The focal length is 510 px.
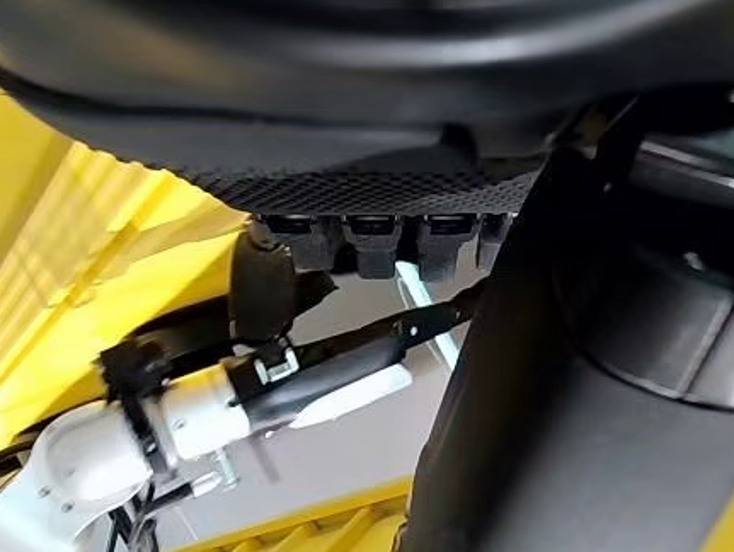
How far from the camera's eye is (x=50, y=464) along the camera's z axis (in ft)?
0.938

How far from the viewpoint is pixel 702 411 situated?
5.0cm

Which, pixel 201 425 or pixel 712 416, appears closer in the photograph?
pixel 712 416

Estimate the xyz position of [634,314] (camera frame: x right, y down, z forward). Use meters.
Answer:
(0.027, 0.004, 0.049)

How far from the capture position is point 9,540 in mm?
283

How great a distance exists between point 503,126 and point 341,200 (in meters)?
0.042

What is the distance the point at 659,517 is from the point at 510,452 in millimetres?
19

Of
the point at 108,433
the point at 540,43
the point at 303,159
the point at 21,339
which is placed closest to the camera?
the point at 540,43

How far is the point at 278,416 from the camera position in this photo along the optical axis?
12.24 inches

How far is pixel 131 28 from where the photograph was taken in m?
0.048

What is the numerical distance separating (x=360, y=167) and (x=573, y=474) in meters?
0.046

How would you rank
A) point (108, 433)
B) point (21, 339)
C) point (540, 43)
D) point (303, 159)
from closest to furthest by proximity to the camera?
point (540, 43), point (303, 159), point (108, 433), point (21, 339)

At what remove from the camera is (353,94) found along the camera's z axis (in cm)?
5.0

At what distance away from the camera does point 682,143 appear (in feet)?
0.163

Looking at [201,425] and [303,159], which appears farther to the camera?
[201,425]

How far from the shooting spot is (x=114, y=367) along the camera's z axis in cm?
31.7

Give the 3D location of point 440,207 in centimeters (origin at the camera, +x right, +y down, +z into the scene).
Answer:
(1.4, -1.2, 9.4)

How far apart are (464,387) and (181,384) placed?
0.277 m

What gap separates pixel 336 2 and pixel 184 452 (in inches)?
11.87

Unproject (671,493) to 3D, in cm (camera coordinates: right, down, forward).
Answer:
(3.5, 2.5, 5.4)

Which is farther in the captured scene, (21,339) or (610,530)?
(21,339)

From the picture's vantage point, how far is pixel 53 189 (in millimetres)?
326

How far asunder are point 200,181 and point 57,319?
0.368m
